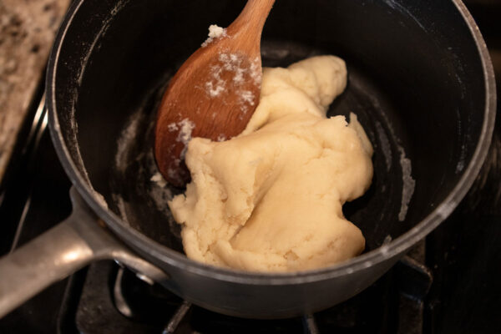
To fit around the pale yellow dough near 279,179, the fingers should spread 10.7cm.
From the viewpoint of this photo, the pale yellow dough near 279,179 is 39.6cm away.
